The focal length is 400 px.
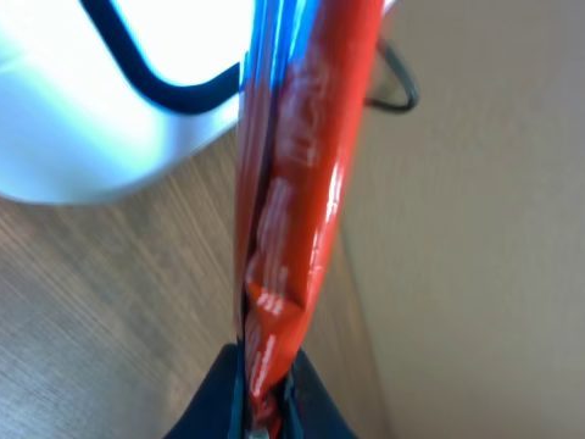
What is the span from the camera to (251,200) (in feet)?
0.229

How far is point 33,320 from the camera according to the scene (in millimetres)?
124

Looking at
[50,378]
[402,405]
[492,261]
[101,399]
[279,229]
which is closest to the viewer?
[279,229]

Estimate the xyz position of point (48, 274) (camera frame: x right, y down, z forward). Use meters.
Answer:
(-0.082, 0.019, 0.126)

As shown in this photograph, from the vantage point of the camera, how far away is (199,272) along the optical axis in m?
0.190

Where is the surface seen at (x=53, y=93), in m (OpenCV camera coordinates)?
(-0.039, -0.021, 0.061)

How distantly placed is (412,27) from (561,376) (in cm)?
28.6

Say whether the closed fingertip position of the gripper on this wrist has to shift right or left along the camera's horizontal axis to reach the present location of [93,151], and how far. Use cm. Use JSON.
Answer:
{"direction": "left", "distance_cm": 3.0}

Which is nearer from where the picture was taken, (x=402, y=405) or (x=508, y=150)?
(x=508, y=150)

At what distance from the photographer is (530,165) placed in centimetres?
21.0

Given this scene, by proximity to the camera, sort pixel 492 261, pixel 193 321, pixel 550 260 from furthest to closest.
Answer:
pixel 492 261 > pixel 550 260 > pixel 193 321

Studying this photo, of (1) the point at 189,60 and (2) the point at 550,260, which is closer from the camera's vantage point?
(1) the point at 189,60

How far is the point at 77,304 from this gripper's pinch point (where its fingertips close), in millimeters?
82

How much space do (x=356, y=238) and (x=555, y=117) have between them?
0.523 ft

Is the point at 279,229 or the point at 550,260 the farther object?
the point at 550,260

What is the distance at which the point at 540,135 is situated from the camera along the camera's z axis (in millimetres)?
197

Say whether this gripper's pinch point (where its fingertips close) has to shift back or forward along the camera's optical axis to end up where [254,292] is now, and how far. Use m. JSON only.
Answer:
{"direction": "back", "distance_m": 0.022}

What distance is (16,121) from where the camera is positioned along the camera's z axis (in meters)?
0.065

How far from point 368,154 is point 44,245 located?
0.621 feet

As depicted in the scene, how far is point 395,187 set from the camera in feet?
0.858

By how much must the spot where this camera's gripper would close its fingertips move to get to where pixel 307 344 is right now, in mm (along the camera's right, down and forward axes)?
(18, 62, 212)

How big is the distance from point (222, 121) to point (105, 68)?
2.8cm

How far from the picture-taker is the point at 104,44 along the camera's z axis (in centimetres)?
6.4

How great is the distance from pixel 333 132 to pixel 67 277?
0.115m

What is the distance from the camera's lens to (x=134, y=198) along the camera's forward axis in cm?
14.9

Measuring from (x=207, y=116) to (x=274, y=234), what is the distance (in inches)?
1.28

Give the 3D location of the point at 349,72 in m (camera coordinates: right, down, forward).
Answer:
(0.008, -0.022, 0.059)
